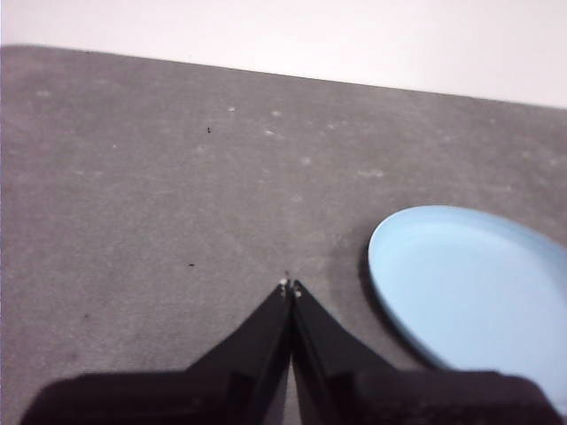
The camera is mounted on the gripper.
The horizontal offset in the image from the tool tip to the plate at pixel (x=471, y=283) is 15 cm right.
